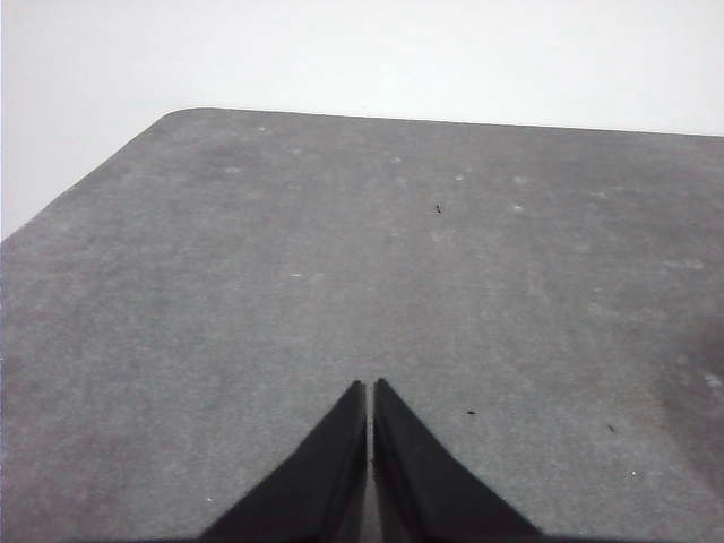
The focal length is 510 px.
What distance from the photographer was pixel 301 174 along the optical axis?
53.3cm

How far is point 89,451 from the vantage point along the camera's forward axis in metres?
0.243

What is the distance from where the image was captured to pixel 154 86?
0.692 m

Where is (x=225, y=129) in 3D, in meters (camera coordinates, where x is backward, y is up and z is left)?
(-0.646, 0.179, 0.182)

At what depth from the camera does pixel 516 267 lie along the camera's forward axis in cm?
39.8

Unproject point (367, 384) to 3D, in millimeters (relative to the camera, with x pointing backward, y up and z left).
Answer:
(-287, -63, 2)

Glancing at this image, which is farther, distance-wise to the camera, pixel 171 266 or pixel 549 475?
pixel 171 266

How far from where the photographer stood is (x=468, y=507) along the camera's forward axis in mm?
72

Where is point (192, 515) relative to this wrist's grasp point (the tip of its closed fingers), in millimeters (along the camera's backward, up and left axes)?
(-96, -74, 76)

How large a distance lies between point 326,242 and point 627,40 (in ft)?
1.674

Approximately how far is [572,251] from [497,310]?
11.7 centimetres

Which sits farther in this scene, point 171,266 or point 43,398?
point 171,266

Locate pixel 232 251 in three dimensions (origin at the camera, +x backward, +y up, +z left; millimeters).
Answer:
(-400, 16, 108)

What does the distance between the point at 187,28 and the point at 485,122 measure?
409mm

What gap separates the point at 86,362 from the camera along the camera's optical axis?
0.960 ft

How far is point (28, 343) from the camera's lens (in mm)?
303

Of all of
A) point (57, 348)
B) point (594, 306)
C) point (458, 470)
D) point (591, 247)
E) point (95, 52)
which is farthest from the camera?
point (95, 52)

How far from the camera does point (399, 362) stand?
302mm

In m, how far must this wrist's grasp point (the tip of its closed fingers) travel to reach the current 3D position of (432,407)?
0.159

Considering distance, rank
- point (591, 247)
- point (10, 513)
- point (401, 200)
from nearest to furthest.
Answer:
point (10, 513) < point (591, 247) < point (401, 200)

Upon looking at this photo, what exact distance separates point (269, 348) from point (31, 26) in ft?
2.031

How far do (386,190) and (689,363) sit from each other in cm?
29.7

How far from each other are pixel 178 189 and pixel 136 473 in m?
0.318

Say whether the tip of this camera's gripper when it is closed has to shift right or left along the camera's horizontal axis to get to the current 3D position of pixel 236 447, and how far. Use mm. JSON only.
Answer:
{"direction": "left", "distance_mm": 65}

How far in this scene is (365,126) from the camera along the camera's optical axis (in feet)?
2.222

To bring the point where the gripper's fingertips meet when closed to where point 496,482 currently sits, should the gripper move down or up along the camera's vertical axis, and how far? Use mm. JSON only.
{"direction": "down", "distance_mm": 67}
